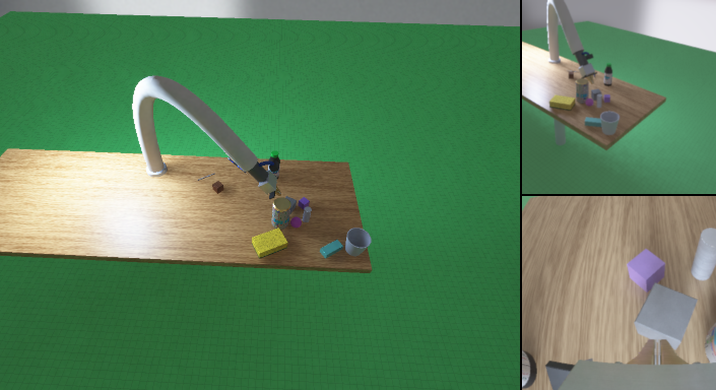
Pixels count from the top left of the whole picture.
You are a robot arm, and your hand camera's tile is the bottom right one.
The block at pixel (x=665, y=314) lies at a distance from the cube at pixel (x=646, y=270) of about 6.2 cm.
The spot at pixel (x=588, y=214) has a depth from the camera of 31.5 cm.
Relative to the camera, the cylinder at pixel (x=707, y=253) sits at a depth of 17.6 cm.
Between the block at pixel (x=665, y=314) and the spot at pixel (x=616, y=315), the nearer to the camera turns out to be the block at pixel (x=665, y=314).
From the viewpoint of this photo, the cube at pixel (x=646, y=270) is 20.8 cm away.
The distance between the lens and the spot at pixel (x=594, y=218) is 30.6 cm.
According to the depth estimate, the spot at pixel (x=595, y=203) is 32.6 cm from the camera.
